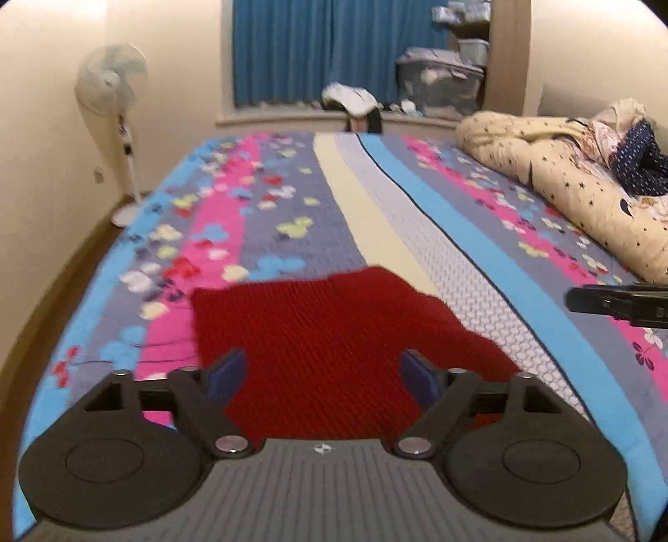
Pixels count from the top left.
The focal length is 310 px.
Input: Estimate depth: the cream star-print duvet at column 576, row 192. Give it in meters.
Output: 0.705 m.
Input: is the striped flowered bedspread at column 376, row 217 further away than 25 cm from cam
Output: Yes.
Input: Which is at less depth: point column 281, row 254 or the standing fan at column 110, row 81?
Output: Point column 281, row 254.
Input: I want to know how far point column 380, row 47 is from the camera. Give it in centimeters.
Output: 201.0 cm.
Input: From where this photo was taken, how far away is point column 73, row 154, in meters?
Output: 1.150 m.
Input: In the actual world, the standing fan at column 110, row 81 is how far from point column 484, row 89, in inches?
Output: 97.3 in.
